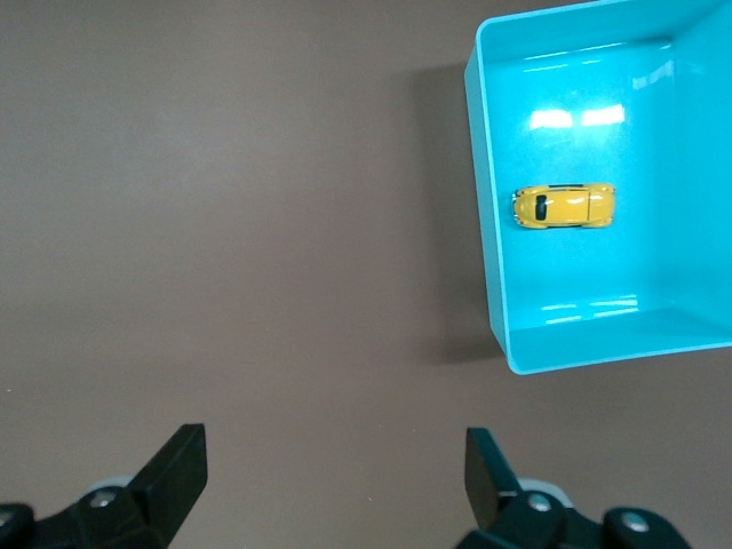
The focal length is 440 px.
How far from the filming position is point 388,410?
21.21 inches

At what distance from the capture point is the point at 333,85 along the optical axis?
0.474 m

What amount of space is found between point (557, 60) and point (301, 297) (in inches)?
14.99

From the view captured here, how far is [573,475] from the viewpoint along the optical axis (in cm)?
55.1

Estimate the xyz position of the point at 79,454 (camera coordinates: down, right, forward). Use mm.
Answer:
(225, -364, 552)

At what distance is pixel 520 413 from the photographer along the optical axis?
21.18 inches

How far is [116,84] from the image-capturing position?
475mm

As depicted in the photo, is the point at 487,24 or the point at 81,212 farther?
the point at 81,212

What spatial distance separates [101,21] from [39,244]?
0.839 feet

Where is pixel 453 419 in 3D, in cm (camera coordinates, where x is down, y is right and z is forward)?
(17.5, 10.4, 54.0)

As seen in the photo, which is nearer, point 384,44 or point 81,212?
point 384,44

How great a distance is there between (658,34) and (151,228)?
0.578 m

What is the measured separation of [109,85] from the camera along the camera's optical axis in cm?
47.5

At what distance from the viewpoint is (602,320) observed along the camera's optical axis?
0.517 meters

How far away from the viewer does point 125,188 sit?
49.5cm

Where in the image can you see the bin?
[491, 287]

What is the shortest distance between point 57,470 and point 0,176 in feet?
1.195
